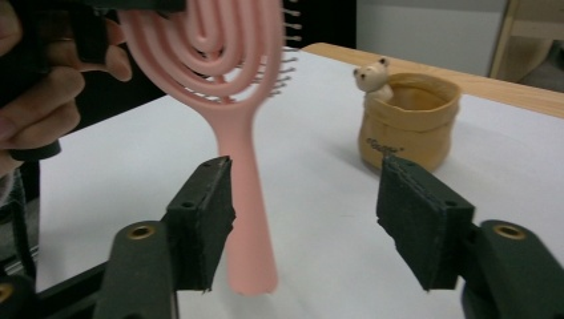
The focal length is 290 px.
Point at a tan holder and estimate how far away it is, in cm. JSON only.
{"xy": [406, 129], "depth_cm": 23.5}
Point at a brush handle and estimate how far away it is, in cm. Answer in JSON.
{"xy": [252, 265], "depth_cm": 15.8}
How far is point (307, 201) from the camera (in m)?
0.28
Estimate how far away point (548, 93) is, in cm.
36.6
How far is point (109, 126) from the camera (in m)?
0.49
